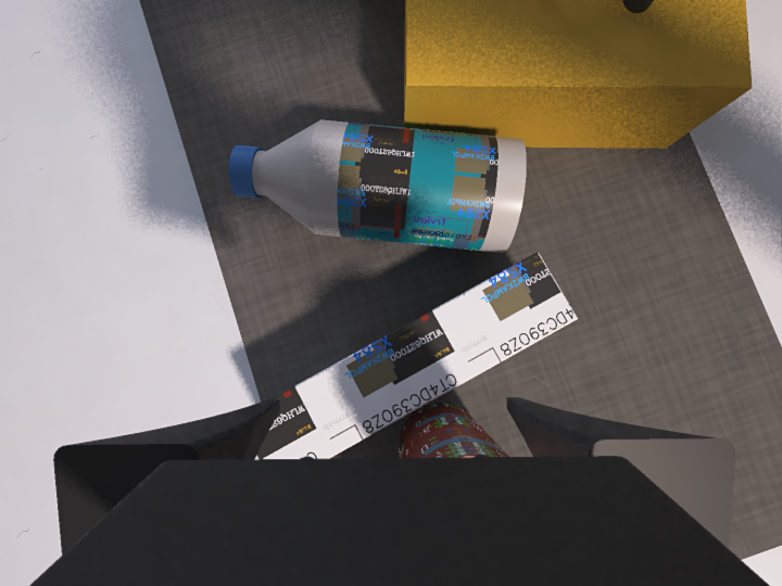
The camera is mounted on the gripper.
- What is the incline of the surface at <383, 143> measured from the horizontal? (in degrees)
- 20 deg
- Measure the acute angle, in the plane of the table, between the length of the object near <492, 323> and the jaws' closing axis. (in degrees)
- 28 deg
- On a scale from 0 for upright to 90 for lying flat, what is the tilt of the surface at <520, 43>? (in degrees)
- 90 deg
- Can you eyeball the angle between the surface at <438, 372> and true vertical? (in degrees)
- 90 deg
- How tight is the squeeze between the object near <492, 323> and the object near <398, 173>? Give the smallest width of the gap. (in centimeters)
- 1.0 centimetres
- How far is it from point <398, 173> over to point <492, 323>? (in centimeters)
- 9.6 centimetres
